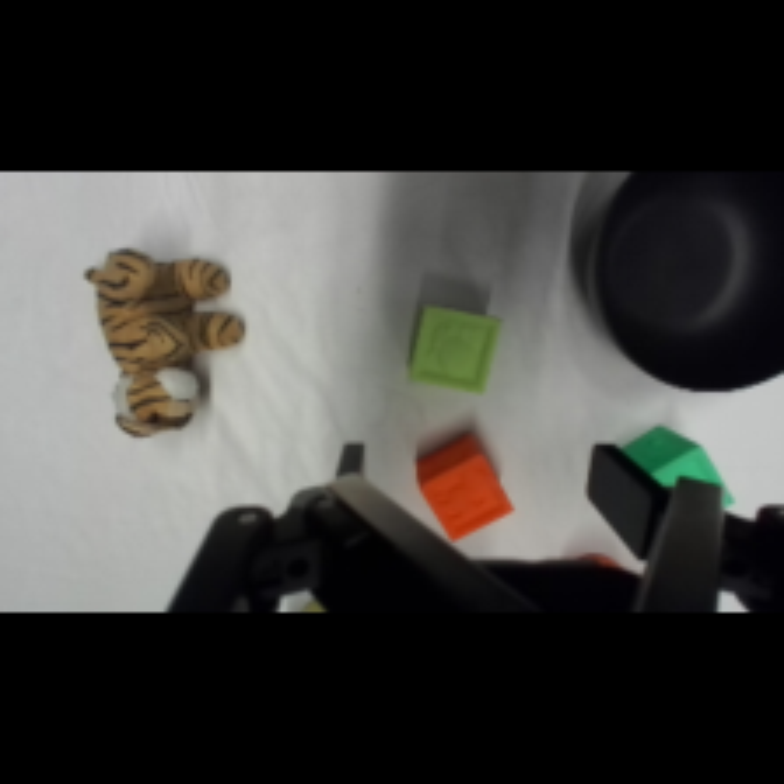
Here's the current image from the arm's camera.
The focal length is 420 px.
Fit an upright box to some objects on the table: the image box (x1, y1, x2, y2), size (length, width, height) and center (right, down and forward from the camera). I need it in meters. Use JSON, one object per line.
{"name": "tiger plush toy", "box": [88, 252, 245, 438], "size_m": [0.129, 0.083, 0.070], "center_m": [-0.160, -0.036, 0.317]}
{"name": "orange block", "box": [416, 434, 514, 542], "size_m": [0.060, 0.055, 0.053], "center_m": [0.056, 0.074, 0.349]}

